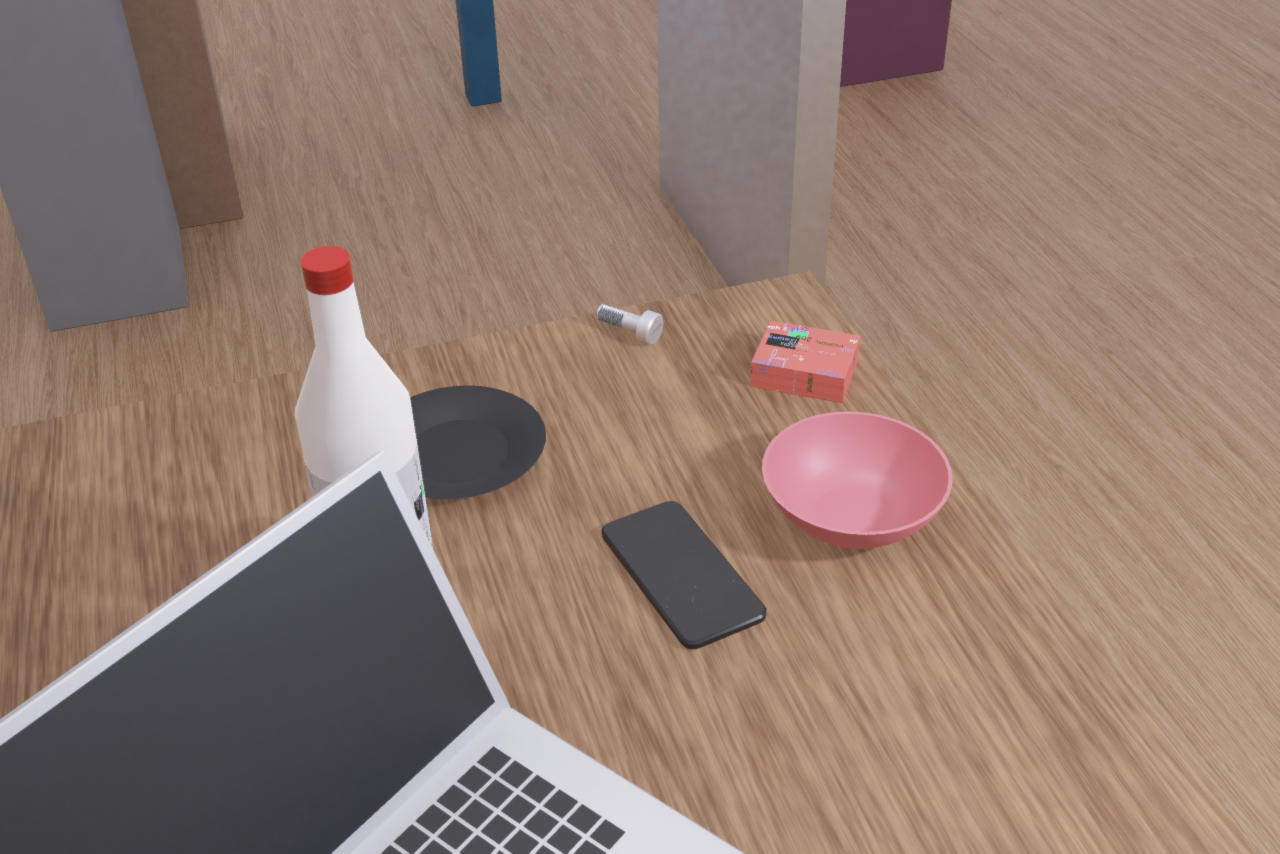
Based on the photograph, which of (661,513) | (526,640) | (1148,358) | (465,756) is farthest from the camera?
(1148,358)

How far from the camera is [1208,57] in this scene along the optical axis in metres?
3.463

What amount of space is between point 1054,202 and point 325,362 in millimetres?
2333

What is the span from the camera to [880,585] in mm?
1061

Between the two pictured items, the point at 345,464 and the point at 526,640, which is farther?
the point at 526,640

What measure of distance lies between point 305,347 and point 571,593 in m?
1.641

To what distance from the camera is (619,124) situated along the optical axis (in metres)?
3.245

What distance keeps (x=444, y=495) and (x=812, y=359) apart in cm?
34.6

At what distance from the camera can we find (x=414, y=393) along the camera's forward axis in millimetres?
1258

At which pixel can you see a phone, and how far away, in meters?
(683,575), 1.062 meters

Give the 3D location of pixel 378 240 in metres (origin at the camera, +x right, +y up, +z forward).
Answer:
(-0.530, 0.378, 2.867)

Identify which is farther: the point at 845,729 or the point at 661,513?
the point at 661,513

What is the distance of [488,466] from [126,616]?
0.993 feet

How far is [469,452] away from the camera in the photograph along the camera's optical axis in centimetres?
118.6

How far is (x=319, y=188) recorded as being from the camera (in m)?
3.039

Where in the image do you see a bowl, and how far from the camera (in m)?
[856, 478], 1.149 m

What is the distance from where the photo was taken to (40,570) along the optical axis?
1.091 m

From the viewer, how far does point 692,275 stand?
274.3 centimetres

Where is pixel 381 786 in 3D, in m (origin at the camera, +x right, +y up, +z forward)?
(-0.162, -0.226, 0.889)
